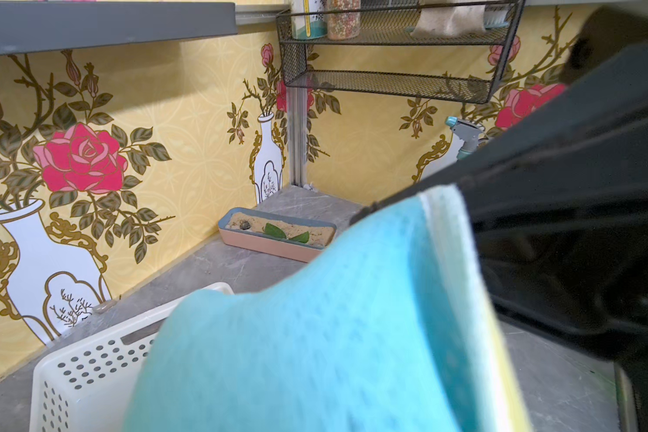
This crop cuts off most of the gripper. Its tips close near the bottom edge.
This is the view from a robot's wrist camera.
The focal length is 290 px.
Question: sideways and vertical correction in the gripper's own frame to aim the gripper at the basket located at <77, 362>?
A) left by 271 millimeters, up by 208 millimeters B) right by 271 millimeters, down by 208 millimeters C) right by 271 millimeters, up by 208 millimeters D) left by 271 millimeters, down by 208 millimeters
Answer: D) left by 271 millimeters, down by 208 millimeters

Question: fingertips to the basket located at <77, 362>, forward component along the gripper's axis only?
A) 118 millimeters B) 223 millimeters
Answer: B) 223 millimeters

